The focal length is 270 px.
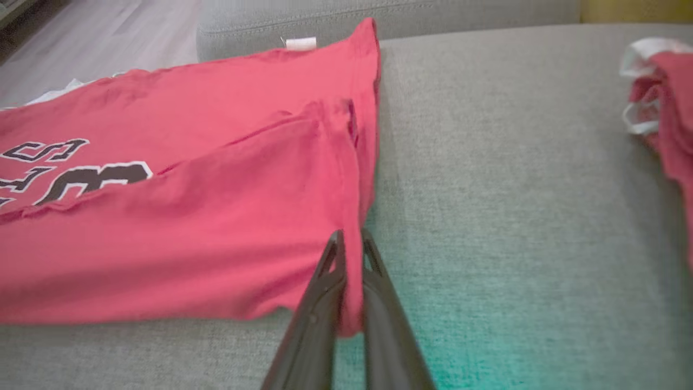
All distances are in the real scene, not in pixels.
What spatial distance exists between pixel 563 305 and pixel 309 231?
0.347 ft

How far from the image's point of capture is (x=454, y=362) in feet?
0.315

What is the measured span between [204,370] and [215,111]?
0.536 ft

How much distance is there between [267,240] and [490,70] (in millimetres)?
186

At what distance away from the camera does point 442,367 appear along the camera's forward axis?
9.6cm

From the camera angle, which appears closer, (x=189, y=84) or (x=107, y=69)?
(x=189, y=84)

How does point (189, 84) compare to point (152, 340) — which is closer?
point (152, 340)

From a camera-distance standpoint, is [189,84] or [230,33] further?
[230,33]

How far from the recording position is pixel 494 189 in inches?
5.05

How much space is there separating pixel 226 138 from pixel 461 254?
150 millimetres

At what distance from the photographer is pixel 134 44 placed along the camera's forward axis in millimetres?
1148

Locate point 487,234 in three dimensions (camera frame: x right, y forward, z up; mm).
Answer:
(62, 118, -8)

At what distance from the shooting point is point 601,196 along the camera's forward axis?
120 mm

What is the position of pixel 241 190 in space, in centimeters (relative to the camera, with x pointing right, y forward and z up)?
(-5.3, 13.4, 1.3)

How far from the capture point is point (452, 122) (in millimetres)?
155

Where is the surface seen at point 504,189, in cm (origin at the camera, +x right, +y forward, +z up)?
(7.6, 12.8, 1.3)

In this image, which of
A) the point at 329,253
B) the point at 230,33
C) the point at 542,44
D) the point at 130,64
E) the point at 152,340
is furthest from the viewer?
the point at 130,64

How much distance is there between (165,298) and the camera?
11.6 centimetres

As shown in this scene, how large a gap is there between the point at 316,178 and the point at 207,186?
0.183 feet

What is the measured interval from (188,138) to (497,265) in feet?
0.631

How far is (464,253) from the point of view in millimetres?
114

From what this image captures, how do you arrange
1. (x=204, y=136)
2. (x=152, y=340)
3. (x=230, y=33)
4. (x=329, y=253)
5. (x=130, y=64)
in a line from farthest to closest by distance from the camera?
(x=130, y=64) > (x=230, y=33) > (x=204, y=136) > (x=152, y=340) > (x=329, y=253)

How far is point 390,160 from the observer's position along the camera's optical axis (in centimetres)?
14.5
